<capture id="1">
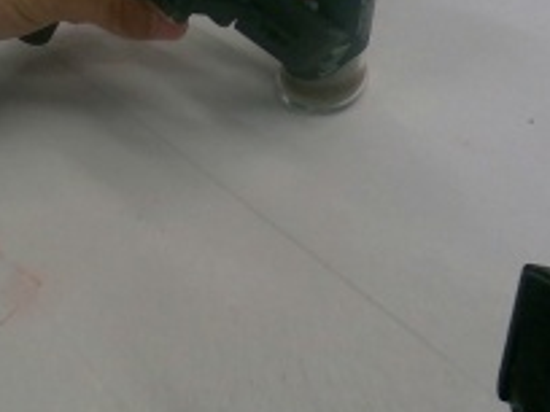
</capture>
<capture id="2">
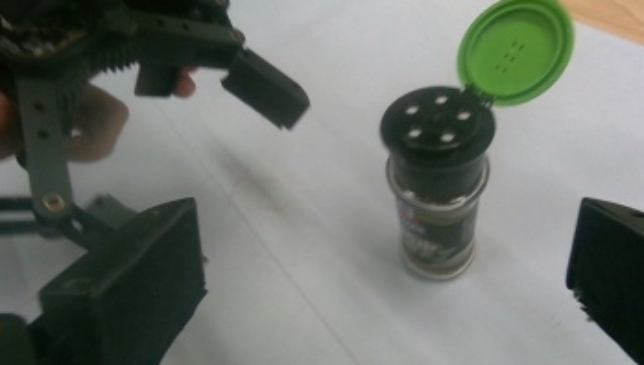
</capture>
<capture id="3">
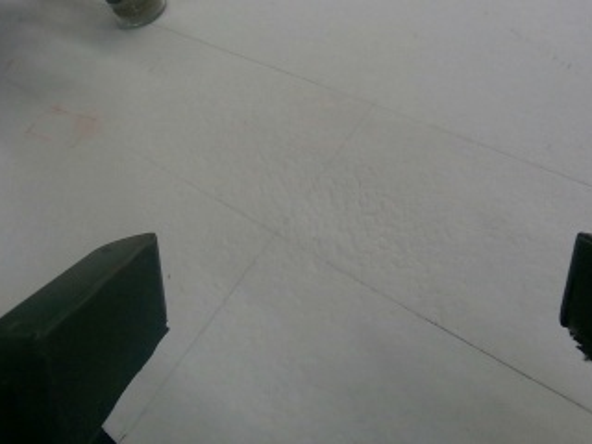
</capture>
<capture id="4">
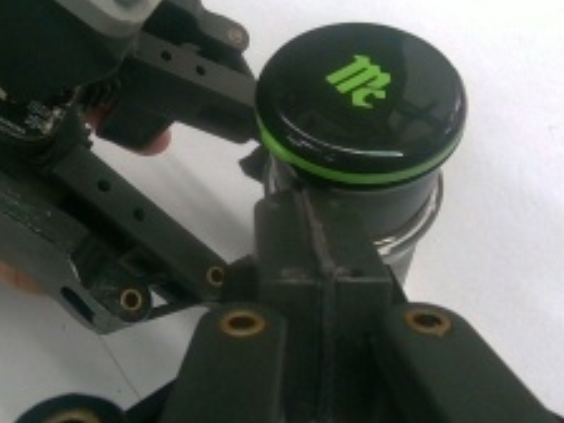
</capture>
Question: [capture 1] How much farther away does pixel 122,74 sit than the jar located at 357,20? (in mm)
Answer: 54 mm.

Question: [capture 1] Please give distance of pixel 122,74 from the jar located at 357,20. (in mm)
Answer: 123 mm.

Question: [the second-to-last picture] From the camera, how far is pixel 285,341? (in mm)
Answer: 172 mm.

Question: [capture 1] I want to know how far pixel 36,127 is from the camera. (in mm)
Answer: 278 mm.

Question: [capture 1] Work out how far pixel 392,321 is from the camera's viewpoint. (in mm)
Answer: 217 mm.

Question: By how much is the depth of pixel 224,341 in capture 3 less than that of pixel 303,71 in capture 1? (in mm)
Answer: 81 mm.

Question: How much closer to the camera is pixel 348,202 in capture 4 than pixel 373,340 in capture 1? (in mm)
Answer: 121 mm.

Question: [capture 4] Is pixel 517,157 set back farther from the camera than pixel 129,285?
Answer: Yep.

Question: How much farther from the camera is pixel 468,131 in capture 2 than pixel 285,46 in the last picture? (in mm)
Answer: 22 mm.

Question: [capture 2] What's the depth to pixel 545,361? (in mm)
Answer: 179 mm.

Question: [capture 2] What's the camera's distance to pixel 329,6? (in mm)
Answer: 398 mm.

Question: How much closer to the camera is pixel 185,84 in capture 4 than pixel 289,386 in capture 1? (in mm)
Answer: 55 mm.

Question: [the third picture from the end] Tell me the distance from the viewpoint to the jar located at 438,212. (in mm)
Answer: 157 mm.

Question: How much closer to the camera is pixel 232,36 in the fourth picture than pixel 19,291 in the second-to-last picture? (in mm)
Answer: 56 mm.

